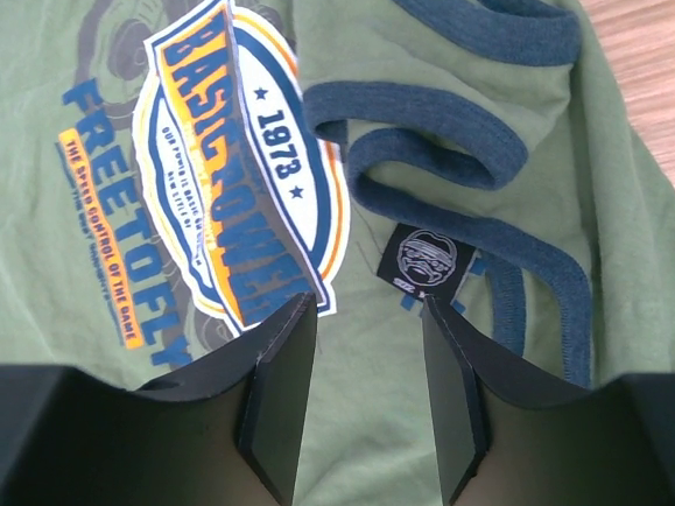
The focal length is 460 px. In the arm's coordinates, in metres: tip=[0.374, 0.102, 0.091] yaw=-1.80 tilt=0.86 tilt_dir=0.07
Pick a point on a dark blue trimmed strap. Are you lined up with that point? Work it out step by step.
Dark blue trimmed strap: pixel (519, 30)
Spot straight below the gripper: (414, 283)
Error right in the image ≈ 0.044 m
Error up in the image ≈ 0.102 m
Image right, in the arm's axes = (cos(yaw), sin(yaw)) = (cos(-1.80), sin(-1.80)) = (-0.227, -0.974)
Image up, in the arm's axes = (-sin(yaw), cos(yaw)) = (0.974, -0.227)
Move = error right × image right + error up × image up = 0.044 × (-0.227, -0.974) + 0.102 × (0.974, -0.227) = (0.089, -0.066) m
Goal = tip + move = (0.374, 0.102) + (0.089, -0.066) = (0.463, 0.036) m
Length of the move = √(0.089² + (-0.066)²) = 0.111 m
Lined up (within 0.02 m)? 0.111 ≥ 0.02, so no
